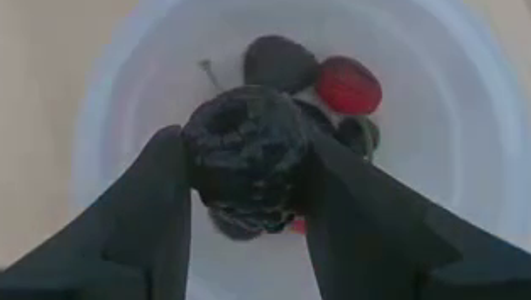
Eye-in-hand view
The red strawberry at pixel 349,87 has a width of 2.1 cm.
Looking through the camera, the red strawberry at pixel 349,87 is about 18.0 cm away.
